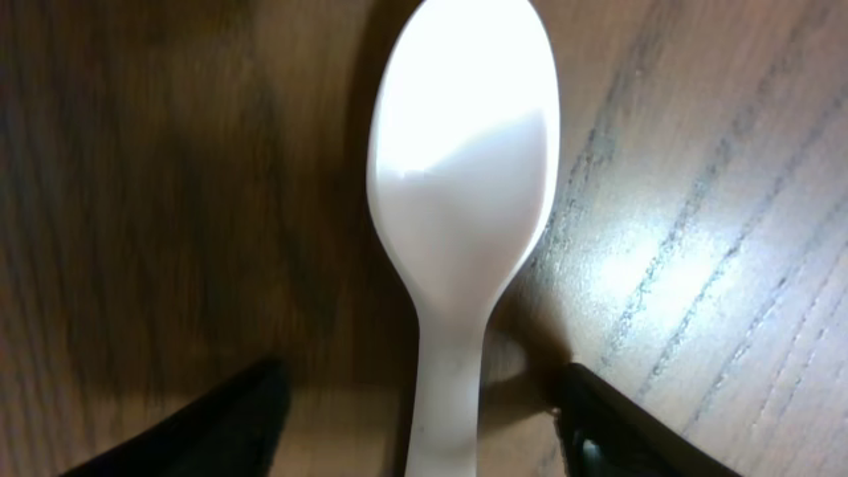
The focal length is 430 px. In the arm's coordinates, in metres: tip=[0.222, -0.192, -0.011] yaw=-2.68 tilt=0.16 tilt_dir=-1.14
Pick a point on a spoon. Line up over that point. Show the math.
Spoon: pixel (464, 147)
Going straight down, the gripper lands at: (419, 394)
Offset right in the picture ≈ 0.007 m
Offset up in the picture ≈ 0.053 m
Picture right, in the arm's axes = (cos(yaw), sin(yaw)) = (cos(-2.68), sin(-2.68)) = (-0.895, -0.445)
Picture up, in the arm's axes = (-sin(yaw), cos(yaw)) = (0.445, -0.895)
Move = offset right · picture right + offset up · picture up = 0.007 · (-0.895, -0.445) + 0.053 · (0.445, -0.895) = (0.017, -0.051) m
Goal = tip + move = (0.222, -0.192) + (0.017, -0.051) = (0.239, -0.243) m
Length of the move = √(0.017² + (-0.051)²) = 0.054 m
Already lined up (within 0.02 m)? 0.054 ≥ 0.02, so no
